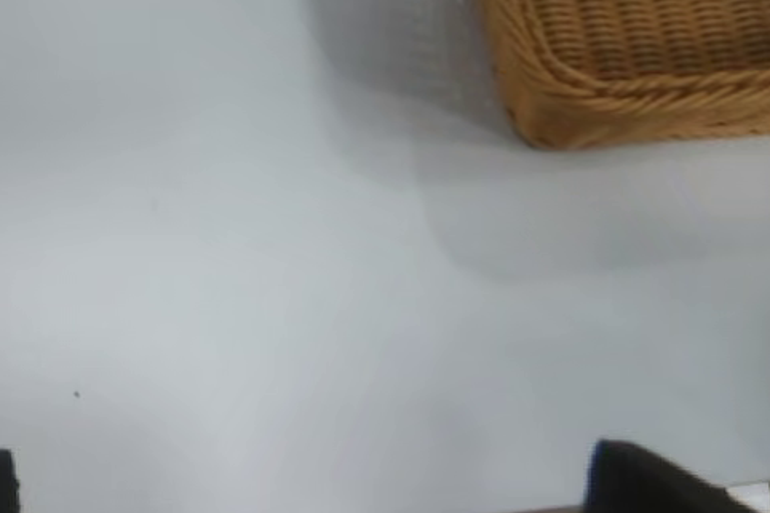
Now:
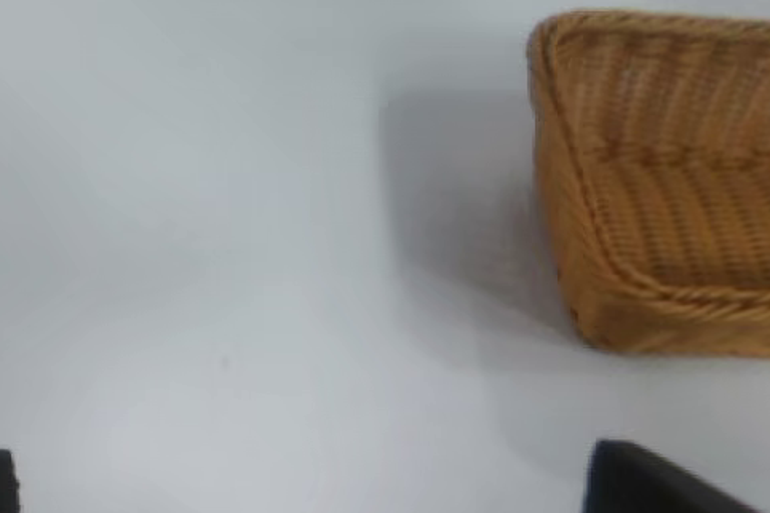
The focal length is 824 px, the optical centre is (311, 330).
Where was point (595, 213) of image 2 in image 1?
[526, 4]
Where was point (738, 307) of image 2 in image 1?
[677, 95]
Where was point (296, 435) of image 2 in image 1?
[235, 274]
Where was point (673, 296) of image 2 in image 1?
[609, 91]
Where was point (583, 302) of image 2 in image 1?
[519, 103]
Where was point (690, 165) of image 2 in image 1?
out of view
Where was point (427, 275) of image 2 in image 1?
[357, 86]
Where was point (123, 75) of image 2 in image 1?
out of view
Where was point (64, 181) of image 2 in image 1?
out of view
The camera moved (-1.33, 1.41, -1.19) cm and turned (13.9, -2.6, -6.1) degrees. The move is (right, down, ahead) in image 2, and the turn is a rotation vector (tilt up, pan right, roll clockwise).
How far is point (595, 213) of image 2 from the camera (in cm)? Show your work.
Match in image 1: (526, 4)
Lens distortion: small
Without the rotation = (526, 4) rotated by (-13.9, 2.6, 6.1) degrees = (574, 241)
Disparity in y = 241 - 213 = 28 px
Pixels from centre = 241 - 330 = -89 px
Depth = (focal length * move down - pixels from centre * move ahead) / disparity = (824 * 1.41 - (-89) * (-1.19)) / 28 = (1161.84 - 105.91) / 28 = 1055.93 / 28 = 37.7 cm
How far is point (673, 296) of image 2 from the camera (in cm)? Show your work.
Match in image 1: (609, 91)
Lens distortion: small
Without the rotation = (609, 91) rotated by (-13.9, 2.6, 6.1) degrees = (654, 329)
Disparity in y = 329 - 296 = 33 px
Pixels from centre = 329 - 330 = -1 px
Depth = (focal length * move down - pixels from centre * move ahead) / disparity = (824 * 1.41 - (-1) * (-1.19)) / 33 = (1161.84 - 1.19) / 33 = 1160.65 / 33 = 35.2 cm
